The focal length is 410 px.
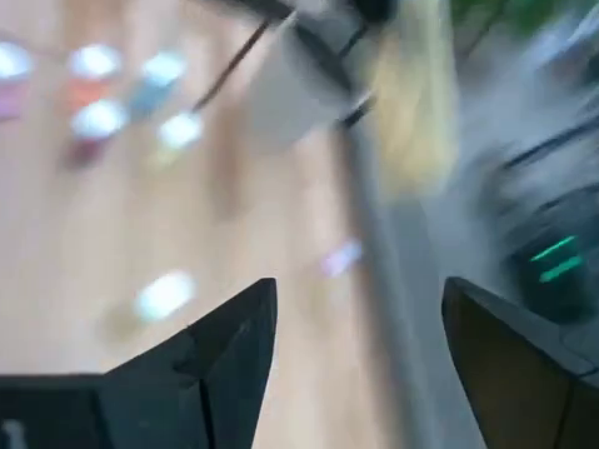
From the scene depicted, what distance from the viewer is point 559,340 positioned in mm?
67

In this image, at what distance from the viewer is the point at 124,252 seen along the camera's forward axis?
34.8 cm

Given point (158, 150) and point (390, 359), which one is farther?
point (390, 359)

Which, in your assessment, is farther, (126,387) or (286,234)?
(286,234)

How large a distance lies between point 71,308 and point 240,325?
0.284m

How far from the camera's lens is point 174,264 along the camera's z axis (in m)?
0.370

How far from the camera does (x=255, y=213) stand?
50.8 centimetres

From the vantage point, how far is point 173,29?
1.769 ft

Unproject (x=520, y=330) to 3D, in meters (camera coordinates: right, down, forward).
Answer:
(0.040, 0.019, 0.071)

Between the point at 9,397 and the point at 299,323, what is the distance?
1.509 feet

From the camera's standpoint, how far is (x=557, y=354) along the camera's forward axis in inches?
2.44

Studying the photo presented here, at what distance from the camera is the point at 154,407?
0.155 ft

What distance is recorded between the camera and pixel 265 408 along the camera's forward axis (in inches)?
16.48

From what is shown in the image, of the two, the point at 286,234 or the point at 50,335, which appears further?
the point at 286,234

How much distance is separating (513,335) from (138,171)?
1.215 feet

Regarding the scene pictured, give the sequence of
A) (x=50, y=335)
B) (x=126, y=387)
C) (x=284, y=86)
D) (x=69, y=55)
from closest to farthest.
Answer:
(x=126, y=387) < (x=50, y=335) < (x=69, y=55) < (x=284, y=86)

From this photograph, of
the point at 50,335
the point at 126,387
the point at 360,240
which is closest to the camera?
the point at 126,387

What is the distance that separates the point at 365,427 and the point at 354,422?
0.064 ft

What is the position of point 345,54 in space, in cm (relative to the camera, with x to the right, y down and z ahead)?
(6.2, -22.5, 53.5)

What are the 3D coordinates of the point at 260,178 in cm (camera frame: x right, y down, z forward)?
(-4.9, -6.0, 53.4)

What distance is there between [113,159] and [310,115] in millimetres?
235

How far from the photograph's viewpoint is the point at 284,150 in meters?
0.580

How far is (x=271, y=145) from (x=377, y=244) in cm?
21.4
